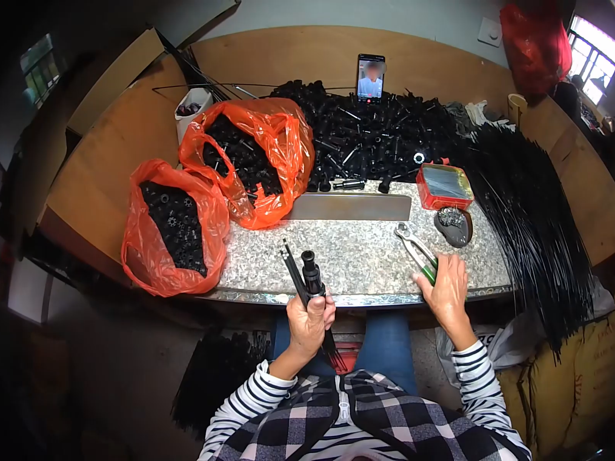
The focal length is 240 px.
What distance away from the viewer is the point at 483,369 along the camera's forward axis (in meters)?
0.255

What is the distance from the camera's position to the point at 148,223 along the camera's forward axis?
15.06 inches

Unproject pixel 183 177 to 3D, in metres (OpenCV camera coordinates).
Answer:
(-0.229, -0.096, 0.385)

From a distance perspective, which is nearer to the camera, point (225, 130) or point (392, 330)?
point (225, 130)

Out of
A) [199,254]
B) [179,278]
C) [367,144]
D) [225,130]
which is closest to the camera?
[179,278]

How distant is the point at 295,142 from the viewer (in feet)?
1.380

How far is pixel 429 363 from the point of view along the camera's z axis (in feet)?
3.035

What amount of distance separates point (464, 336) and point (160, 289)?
528 millimetres

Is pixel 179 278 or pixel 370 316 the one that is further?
pixel 370 316

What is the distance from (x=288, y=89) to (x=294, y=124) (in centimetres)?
23.2

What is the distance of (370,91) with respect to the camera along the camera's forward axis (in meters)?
0.567

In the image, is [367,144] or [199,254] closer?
[199,254]

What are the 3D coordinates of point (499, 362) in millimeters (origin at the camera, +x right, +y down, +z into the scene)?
(656, 473, 521)

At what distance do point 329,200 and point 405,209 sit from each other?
156mm

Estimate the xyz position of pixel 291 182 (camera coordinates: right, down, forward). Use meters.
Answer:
(-0.029, -0.088, 0.426)

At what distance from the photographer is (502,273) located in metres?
0.381

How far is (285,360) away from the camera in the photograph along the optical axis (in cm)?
29.1

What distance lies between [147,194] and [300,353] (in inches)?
17.95

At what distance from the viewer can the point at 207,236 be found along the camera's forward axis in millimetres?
397

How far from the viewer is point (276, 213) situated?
42.6 cm

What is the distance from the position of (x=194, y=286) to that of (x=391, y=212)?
0.400 m

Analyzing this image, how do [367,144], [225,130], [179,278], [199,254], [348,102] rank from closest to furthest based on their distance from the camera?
[179,278] < [199,254] < [225,130] < [367,144] < [348,102]

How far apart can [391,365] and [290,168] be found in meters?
0.493
